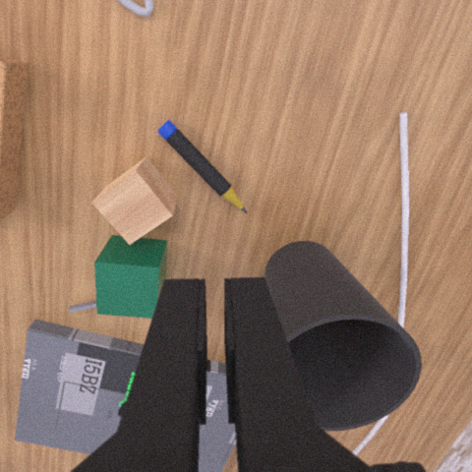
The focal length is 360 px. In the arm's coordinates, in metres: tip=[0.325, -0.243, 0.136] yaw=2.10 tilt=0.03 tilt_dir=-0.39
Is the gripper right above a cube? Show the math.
Cube: pixel (130, 276)
Going straight down, the gripper lands at: (218, 162)
Offset right in the picture ≈ -0.060 m
Offset up in the picture ≈ -0.068 m
Picture right, in the arm's axes = (cos(yaw), sin(yaw)) = (cos(2.10), sin(2.10)) = (-0.505, 0.863)
Picture up, in the arm's axes = (-sin(yaw), cos(yaw)) = (-0.863, -0.505)
Move = offset right · picture right + offset up · picture up = -0.060 · (-0.505, 0.863) + (-0.068) · (-0.863, -0.505) = (0.089, -0.017) m
Goal = tip + move = (0.325, -0.243) + (0.089, -0.017) = (0.414, -0.260) m
Distance to move = √(0.089² + (-0.017)²) = 0.091 m
Lined up (within 0.02 m)? 0.091 ≥ 0.02, so no
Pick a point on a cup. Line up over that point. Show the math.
Cup: pixel (341, 352)
Going straight down, the gripper lands at: (218, 162)
Offset right in the picture ≈ 0.087 m
Offset up in the picture ≈ -0.121 m
Picture right, in the arm's axes = (cos(yaw), sin(yaw)) = (cos(2.10), sin(2.10)) = (-0.505, 0.863)
Picture up, in the arm's axes = (-sin(yaw), cos(yaw)) = (-0.863, -0.505)
Move = offset right · picture right + offset up · picture up = 0.087 · (-0.505, 0.863) + (-0.121) · (-0.863, -0.505) = (0.060, 0.136) m
Goal = tip + move = (0.325, -0.243) + (0.060, 0.136) = (0.385, -0.107) m
Distance to move = √(0.060² + 0.136²) = 0.149 m
Lined up to begin with (within 0.02 m)? 0.149 ≥ 0.02, so no
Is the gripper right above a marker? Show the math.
Marker: pixel (199, 162)
Going straight down, the gripper lands at: (218, 162)
Offset right in the picture ≈ -0.012 m
Offset up in the picture ≈ 0.003 m
Picture right, in the arm's axes = (cos(yaw), sin(yaw)) = (cos(2.10), sin(2.10)) = (-0.505, 0.863)
Picture up, in the arm's axes = (-sin(yaw), cos(yaw)) = (-0.863, -0.505)
Move = offset right · picture right + offset up · picture up = -0.012 · (-0.505, 0.863) + 0.003 · (-0.863, -0.505) = (0.003, -0.012) m
Goal = tip + move = (0.325, -0.243) + (0.003, -0.012) = (0.328, -0.255) m
Distance to move = √(0.003² + (-0.012)²) = 0.012 m
Lined up (within 0.02 m)? 0.012 < 0.02, so yes
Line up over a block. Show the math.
Block: pixel (137, 201)
Going straight down, the gripper lands at: (218, 162)
Offset right in the picture ≈ -0.052 m
Offset up in the picture ≈ -0.015 m
Picture right, in the arm's axes = (cos(yaw), sin(yaw)) = (cos(2.10), sin(2.10)) = (-0.505, 0.863)
Picture up, in the arm's axes = (-sin(yaw), cos(yaw)) = (-0.863, -0.505)
Move = offset right · picture right + offset up · picture up = -0.052 · (-0.505, 0.863) + (-0.015) · (-0.863, -0.505) = (0.039, -0.037) m
Goal = tip + move = (0.325, -0.243) + (0.039, -0.037) = (0.364, -0.280) m
Distance to move = √(0.039² + (-0.037)²) = 0.054 m
Lined up to begin with (within 0.02 m)? 0.054 ≥ 0.02, so no
